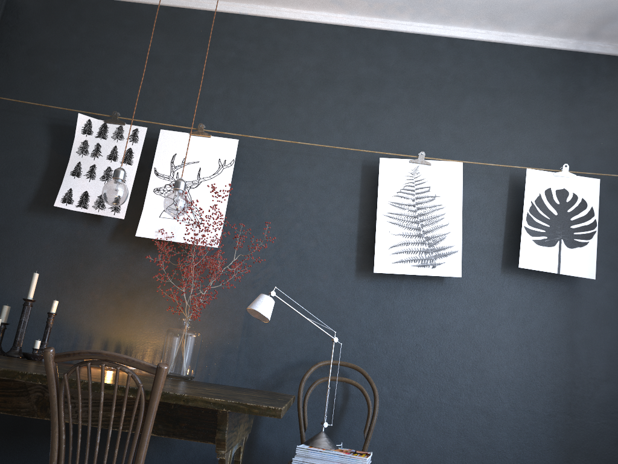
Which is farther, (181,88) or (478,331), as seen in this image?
(181,88)

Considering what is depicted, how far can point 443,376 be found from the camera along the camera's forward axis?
9.21 feet

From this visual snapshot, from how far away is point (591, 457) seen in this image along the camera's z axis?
270 cm

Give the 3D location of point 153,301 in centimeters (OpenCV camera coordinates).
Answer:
(-85, 33, 292)

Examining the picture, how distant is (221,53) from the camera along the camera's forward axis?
3291 mm

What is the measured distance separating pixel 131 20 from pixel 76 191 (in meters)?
1.18

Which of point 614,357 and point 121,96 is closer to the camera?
point 614,357

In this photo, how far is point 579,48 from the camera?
3.25 meters

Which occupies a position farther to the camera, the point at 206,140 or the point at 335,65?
the point at 335,65

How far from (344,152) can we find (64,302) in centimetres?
177

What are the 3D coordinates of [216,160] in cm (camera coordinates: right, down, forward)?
(-52, -45, 302)

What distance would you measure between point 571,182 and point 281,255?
1.65 meters

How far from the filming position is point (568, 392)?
2782 mm

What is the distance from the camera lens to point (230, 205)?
120 inches

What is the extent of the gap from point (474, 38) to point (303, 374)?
7.39ft

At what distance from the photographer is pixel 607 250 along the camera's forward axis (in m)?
2.96

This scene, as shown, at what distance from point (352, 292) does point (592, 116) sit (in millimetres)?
1776

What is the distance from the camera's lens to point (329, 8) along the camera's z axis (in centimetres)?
327

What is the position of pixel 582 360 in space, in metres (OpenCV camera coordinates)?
(1.44, 0.63, 2.82)

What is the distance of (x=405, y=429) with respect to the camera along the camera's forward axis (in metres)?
2.75

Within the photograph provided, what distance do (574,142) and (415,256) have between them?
1.20 meters
